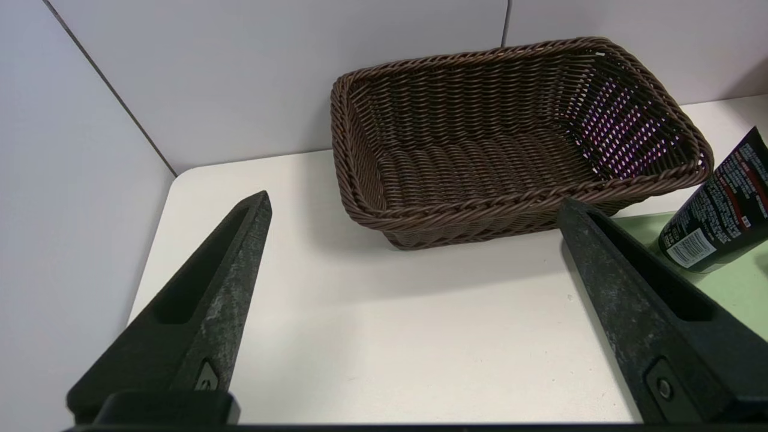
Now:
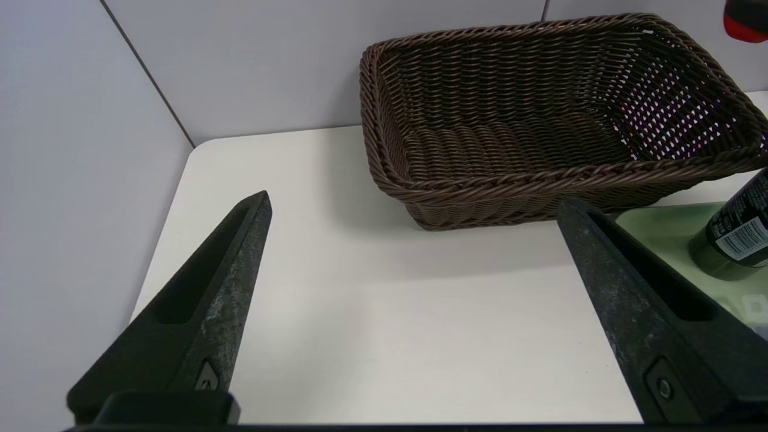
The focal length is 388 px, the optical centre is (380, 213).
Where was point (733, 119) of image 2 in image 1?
[676, 137]
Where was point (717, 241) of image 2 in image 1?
[668, 250]
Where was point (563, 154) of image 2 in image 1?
[529, 170]
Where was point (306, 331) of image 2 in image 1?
[289, 354]
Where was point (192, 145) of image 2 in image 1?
[173, 174]
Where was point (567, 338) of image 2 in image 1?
[535, 348]
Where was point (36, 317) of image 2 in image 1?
[25, 359]
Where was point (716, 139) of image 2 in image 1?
[663, 155]
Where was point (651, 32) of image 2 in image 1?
[603, 54]
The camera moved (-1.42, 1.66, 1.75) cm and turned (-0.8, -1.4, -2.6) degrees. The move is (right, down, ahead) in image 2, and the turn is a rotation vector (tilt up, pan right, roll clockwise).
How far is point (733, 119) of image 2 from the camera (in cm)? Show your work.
Same point in image 1: (676, 137)
Lens distortion: small
Corrected for the turn = (676, 137) rotated by (0.8, 1.4, 2.6) degrees = (695, 144)
Shift in x = 695 - 733 = -38 px
Pixels from centre = 695 - 380 = 315 px
Depth = (focal length × move right - pixels from centre × move ahead) / shift = (388 × (-1.42) - 315 × 1.75) / (-38) = (-550.96 - 551.25) / (-38) = -1102.21 / (-38) = 29.0 cm
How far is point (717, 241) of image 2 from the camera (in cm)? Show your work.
Same point in image 1: (668, 250)
Lens distortion: small
Corrected for the turn = (668, 250) rotated by (0.8, 1.4, 2.6) degrees = (681, 259)
Shift in x = 681 - 717 = -36 px
Pixels from centre = 681 - 380 = 301 px
Depth = (focal length × move right - pixels from centre × move ahead) / shift = (388 × (-1.42) - 301 × 1.75) / (-36) = (-550.96 - 526.75) / (-36) = -1077.71 / (-36) = 29.9 cm
